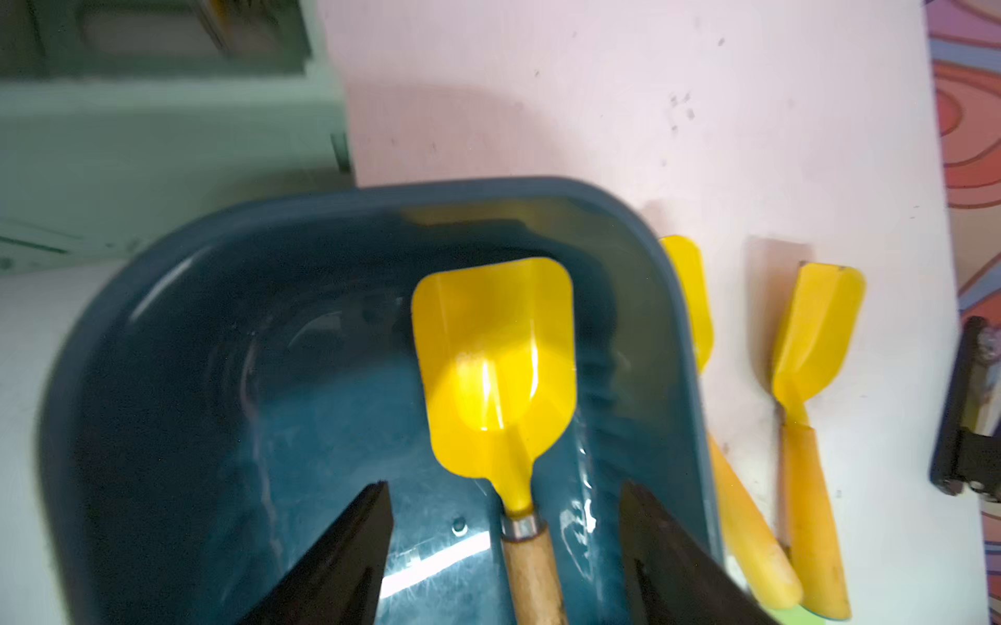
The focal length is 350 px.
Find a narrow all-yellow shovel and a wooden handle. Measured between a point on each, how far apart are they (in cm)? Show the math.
Narrow all-yellow shovel: pixel (495, 313), depth ≈ 14.3 cm
Wooden handle: pixel (537, 593), depth ≈ 14.3 cm
Offset in the image plane ≈ 10.8 cm
Depth offset = 14.3 - 14.3 = 0.0 cm
Straight-line distance = sqrt(offset in the image plane^2 + depth offset^2) = sqrt(10.8^2 + 0.0^2) = 10.8 cm
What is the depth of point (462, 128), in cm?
16.1
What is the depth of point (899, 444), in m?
0.287
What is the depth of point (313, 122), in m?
0.067
